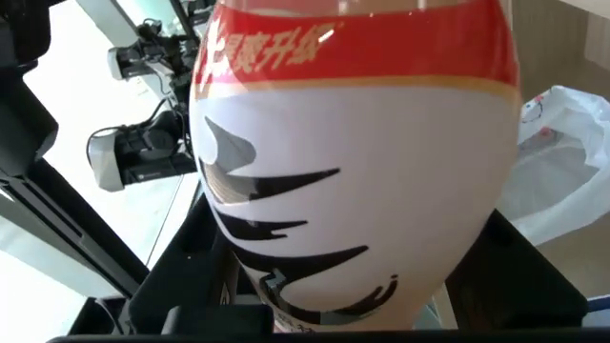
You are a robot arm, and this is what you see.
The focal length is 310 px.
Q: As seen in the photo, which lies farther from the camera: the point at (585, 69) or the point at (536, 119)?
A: the point at (585, 69)
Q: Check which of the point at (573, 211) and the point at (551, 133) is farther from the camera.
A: the point at (551, 133)
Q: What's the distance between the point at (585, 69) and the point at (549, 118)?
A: about 13 inches
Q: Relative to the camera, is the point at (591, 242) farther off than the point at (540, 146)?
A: no
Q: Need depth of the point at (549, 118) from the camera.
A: about 22 inches
